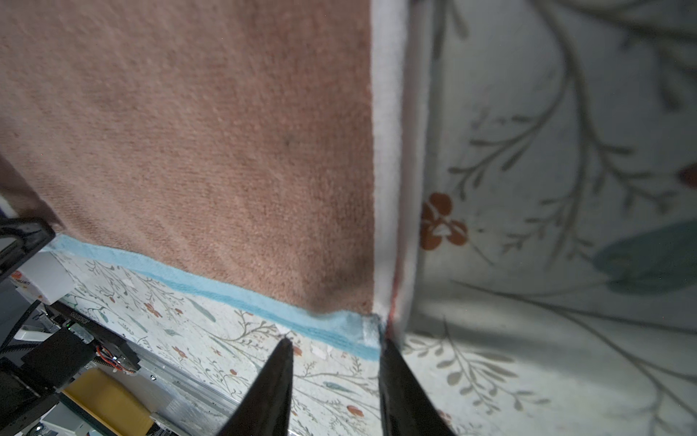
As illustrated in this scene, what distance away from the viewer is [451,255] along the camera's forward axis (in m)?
0.07

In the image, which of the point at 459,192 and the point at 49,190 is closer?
the point at 459,192

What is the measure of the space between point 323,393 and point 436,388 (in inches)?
3.24

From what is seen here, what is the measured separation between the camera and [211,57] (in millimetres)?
61

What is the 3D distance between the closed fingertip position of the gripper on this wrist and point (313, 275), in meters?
0.03

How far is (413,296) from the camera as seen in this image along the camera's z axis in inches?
3.39

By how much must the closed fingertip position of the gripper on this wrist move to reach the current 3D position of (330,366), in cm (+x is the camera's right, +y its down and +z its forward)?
(-0.3, 3.0, 4.2)

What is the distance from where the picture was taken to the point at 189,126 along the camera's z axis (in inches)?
2.97

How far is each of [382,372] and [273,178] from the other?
0.267ft

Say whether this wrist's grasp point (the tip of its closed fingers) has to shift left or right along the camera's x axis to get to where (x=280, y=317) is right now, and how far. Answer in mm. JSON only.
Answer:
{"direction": "left", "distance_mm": 28}

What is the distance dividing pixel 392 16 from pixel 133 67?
0.08m

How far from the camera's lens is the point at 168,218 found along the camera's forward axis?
111 millimetres

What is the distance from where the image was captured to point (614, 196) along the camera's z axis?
0.05 m

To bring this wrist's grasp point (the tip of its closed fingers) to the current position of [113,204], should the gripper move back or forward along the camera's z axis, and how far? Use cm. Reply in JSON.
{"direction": "forward", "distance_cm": 3.0}

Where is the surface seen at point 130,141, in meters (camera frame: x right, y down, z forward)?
(-0.077, -0.025, 0.091)

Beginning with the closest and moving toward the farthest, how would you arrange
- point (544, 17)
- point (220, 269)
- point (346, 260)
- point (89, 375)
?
point (544, 17)
point (346, 260)
point (220, 269)
point (89, 375)

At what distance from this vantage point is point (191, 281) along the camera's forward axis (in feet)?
0.47

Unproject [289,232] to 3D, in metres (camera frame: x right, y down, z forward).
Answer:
(-0.017, 0.007, 0.089)

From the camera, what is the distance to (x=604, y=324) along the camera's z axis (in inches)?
2.54

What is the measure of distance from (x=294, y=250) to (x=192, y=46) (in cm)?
6.5

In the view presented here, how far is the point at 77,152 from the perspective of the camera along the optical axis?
4.38 inches

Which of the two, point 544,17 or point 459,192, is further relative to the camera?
point 459,192

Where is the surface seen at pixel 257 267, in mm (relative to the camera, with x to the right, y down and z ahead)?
(-35, 23, 108)

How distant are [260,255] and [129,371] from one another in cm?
44.6

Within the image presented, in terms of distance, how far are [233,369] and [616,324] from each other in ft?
0.78

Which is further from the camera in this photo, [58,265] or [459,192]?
[58,265]

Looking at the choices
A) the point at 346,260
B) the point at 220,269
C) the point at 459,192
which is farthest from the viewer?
the point at 220,269
